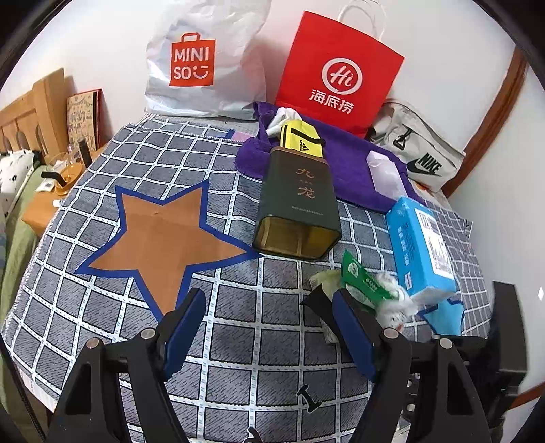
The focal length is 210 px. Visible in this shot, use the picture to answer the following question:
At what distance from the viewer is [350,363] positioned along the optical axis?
17.7 cm

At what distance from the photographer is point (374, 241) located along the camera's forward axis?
28.5 centimetres

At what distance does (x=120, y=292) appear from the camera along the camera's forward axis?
159 mm

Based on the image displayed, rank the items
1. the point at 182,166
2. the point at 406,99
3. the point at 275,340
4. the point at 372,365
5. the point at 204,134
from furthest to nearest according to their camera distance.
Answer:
the point at 406,99
the point at 204,134
the point at 182,166
the point at 275,340
the point at 372,365

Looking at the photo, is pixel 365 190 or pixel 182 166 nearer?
pixel 182 166

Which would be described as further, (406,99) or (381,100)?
(406,99)

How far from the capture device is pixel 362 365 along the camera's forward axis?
0.067m

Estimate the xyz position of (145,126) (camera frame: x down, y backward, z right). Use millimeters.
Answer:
(-205, -298, -229)

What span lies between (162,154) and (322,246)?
266 mm

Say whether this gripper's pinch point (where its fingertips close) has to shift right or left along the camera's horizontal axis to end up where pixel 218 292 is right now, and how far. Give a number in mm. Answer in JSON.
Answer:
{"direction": "left", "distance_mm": 47}

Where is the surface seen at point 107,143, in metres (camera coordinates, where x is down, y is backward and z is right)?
(-0.328, -0.514, -0.568)

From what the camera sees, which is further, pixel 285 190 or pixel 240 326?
pixel 285 190

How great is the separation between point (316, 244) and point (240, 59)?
1.011ft

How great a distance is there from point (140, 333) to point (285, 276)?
0.165 m

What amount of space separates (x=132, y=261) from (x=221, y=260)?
95mm

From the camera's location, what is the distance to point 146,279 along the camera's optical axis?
174 millimetres

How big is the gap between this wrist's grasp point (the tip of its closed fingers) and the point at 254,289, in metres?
0.075

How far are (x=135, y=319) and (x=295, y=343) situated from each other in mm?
151

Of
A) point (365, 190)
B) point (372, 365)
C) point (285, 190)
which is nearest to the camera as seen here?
point (372, 365)

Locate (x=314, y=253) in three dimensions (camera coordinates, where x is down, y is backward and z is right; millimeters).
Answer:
(18, -225, 49)

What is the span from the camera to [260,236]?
20.6cm

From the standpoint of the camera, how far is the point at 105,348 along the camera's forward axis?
0.190 feet

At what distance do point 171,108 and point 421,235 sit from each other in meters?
0.495

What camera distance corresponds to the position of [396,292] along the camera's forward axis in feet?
0.704

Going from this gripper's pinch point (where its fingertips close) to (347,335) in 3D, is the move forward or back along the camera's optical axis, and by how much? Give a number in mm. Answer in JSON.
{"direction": "back", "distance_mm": 42}

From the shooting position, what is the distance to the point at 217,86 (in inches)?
11.27

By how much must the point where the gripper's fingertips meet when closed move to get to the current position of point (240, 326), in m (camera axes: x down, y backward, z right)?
(0.045, -0.044, -0.025)
